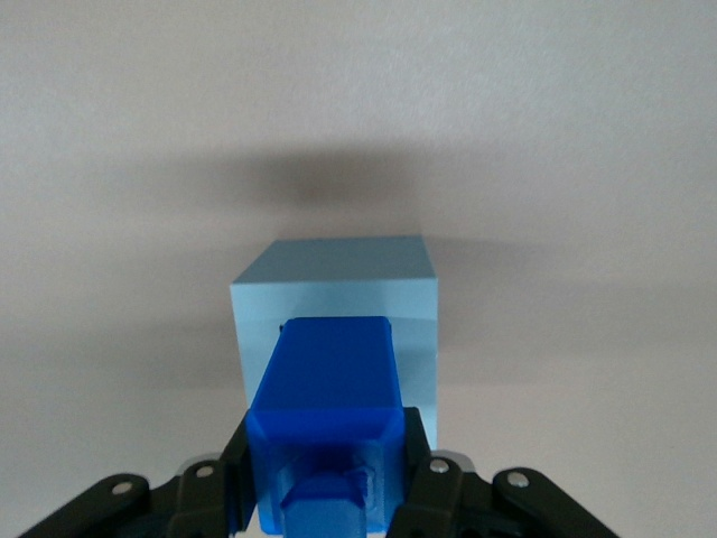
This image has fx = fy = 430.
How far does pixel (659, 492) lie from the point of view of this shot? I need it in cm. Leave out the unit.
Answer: 30.5
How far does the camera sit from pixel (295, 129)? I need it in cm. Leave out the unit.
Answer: 24.2
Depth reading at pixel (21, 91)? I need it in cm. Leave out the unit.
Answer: 24.2
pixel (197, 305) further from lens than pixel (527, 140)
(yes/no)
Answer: yes
